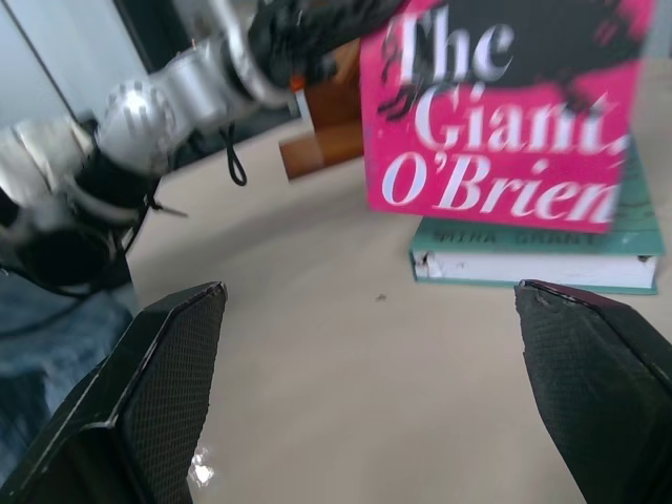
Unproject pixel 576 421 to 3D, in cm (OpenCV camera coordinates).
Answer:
(4.4, 3.0, 7.4)

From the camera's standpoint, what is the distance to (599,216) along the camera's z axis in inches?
9.80

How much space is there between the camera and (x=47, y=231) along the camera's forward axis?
33.9 cm

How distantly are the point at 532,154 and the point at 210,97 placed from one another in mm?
237

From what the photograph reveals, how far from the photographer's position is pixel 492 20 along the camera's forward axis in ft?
0.799

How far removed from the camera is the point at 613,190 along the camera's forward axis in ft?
0.791

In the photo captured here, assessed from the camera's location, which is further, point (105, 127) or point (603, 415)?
point (105, 127)

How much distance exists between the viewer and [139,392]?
0.195 ft

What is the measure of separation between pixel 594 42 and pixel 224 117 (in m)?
0.253

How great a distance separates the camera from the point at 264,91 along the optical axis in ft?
0.989

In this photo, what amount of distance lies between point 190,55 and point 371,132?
15.3 cm

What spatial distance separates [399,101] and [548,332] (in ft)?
0.757

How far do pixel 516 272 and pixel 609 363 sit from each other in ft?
0.801

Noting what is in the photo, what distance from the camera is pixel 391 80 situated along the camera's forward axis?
0.281m

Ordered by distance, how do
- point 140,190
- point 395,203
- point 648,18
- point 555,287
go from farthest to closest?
point 140,190 → point 395,203 → point 648,18 → point 555,287

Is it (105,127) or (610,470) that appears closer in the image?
(610,470)

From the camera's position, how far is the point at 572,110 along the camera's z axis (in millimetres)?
237

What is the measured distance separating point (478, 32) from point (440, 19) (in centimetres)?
2.6

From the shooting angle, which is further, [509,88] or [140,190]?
[140,190]

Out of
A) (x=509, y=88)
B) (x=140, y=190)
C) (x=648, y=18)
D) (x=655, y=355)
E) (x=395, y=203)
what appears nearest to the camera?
(x=655, y=355)

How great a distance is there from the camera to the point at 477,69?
10.02 inches

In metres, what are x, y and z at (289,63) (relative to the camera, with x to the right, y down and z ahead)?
(-0.031, -0.131, 0.287)

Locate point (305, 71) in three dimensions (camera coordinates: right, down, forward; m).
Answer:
(-0.020, -0.127, 0.292)
